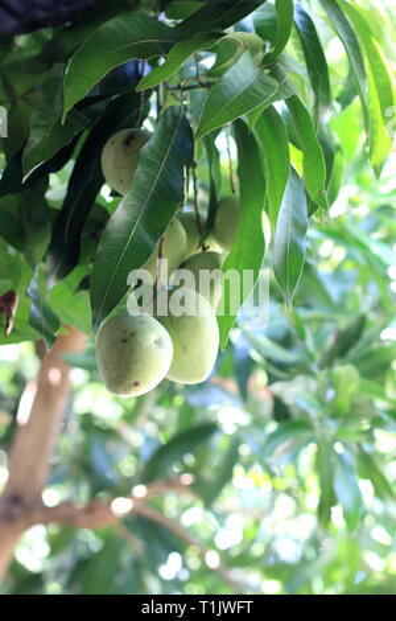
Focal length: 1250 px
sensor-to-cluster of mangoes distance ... 4.2 feet.
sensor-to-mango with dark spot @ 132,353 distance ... 4.0 feet.
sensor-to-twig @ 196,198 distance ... 4.4 feet.
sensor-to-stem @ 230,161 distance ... 4.4 feet.
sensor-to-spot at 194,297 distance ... 4.2 feet.
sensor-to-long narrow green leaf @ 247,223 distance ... 4.3 feet.
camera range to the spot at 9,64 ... 4.9 feet.
